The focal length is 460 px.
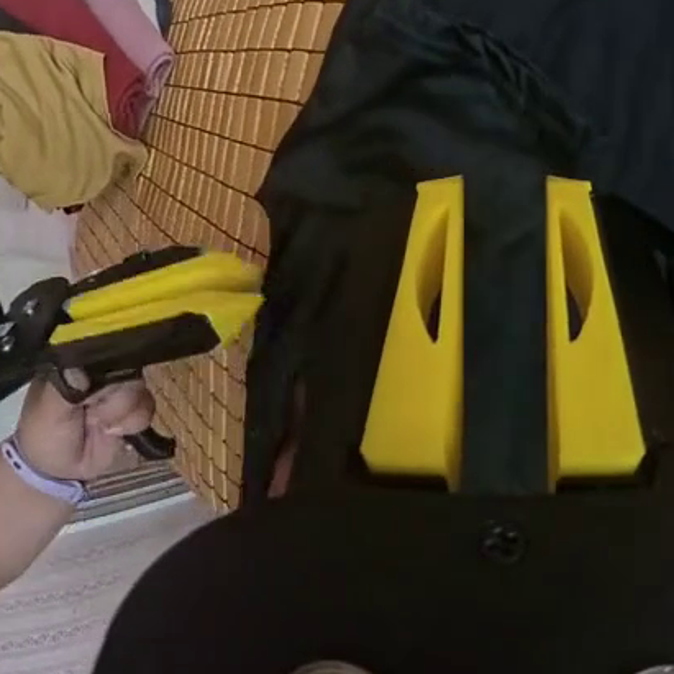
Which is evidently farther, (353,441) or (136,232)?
(136,232)

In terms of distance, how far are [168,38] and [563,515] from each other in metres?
0.694

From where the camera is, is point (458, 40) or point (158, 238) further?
point (158, 238)

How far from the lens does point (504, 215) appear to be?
0.216m

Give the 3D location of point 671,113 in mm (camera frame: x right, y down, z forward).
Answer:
(141, -90, 143)

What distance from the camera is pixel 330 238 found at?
1.014ft

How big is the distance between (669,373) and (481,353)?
17.9cm

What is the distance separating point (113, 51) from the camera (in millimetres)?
480

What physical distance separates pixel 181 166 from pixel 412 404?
51.4 cm

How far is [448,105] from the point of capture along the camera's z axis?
227mm

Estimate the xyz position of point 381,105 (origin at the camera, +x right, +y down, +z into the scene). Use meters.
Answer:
(0.021, -0.139, 0.260)

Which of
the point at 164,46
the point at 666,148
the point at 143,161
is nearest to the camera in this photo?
the point at 666,148

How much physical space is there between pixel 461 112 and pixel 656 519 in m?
0.230

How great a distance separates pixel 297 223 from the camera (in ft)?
1.084

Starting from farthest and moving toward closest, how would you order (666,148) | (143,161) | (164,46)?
(143,161)
(164,46)
(666,148)

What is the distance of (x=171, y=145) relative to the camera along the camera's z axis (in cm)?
53.0

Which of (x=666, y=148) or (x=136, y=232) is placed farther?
(x=136, y=232)

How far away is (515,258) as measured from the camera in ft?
0.710

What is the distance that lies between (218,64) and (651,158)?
16.71 inches

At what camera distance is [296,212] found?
33.0 centimetres

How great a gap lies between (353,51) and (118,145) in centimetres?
40.9

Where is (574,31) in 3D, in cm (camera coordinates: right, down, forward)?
(10.8, -14.4, 16.5)

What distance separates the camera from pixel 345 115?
28.3cm
